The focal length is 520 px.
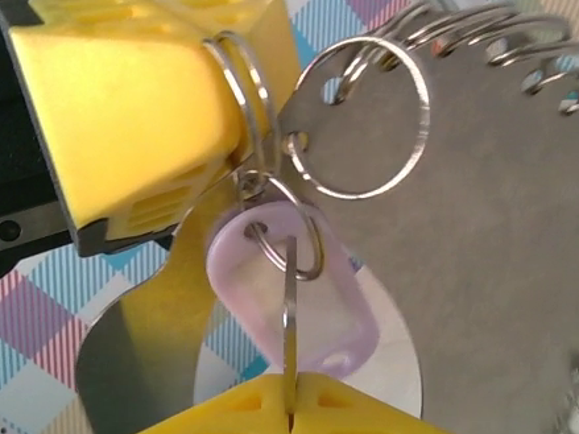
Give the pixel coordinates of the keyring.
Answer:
(240,78)

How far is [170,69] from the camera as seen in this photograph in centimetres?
7.3

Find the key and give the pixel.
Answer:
[290, 314]

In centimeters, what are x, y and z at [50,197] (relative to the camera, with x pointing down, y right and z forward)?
(-0.5, -6.6, 14.2)

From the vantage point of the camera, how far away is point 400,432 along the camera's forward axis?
7.0 centimetres

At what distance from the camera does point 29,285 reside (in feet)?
2.32

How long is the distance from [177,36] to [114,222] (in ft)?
0.11

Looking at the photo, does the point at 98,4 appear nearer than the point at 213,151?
No

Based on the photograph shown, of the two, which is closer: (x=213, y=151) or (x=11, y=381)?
(x=213, y=151)

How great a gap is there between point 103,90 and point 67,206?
0.02 meters

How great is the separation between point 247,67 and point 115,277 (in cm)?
71.9

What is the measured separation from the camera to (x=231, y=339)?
82.5 centimetres

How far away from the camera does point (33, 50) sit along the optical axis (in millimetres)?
80

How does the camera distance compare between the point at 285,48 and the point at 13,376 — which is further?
the point at 13,376

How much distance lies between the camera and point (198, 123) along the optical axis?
0.07 meters

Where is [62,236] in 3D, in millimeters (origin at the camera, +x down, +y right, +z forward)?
(6, -64, 146)

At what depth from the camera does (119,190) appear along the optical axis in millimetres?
83

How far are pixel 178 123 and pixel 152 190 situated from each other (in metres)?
0.01

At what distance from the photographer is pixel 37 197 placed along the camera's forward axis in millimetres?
140
